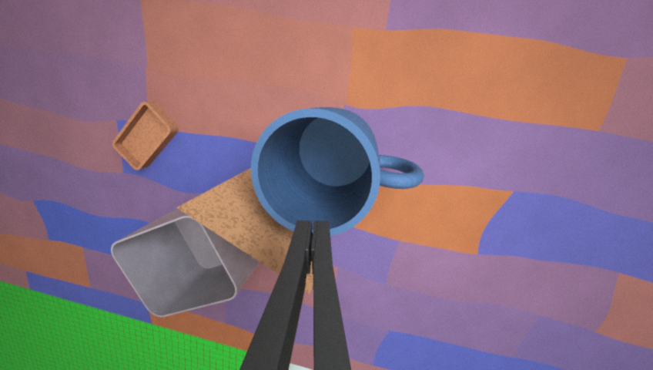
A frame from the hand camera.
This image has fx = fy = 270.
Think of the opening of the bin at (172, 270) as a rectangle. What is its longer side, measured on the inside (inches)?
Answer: 3.7 in
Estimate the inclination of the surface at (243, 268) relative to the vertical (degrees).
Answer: 0°
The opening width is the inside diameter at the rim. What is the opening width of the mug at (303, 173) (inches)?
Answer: 2.7 in
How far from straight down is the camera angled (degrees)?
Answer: 20°
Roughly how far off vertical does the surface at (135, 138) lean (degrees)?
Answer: 90°
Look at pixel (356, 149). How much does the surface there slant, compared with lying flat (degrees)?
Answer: 0°
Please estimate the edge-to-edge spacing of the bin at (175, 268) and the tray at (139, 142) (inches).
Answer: 2.1 in
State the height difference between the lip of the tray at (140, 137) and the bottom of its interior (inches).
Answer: 0.3 in
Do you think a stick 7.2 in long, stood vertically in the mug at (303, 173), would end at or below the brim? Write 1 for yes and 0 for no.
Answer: 0
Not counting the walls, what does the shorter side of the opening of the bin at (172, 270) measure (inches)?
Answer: 3.0 in
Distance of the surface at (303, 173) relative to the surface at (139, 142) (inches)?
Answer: 6.9 in
